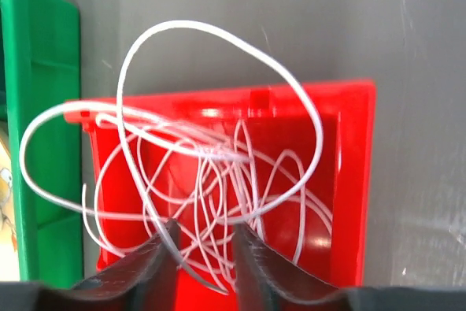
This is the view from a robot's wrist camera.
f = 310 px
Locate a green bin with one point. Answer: (41, 109)
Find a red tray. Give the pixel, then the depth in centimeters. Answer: (349, 188), 9.6 cm
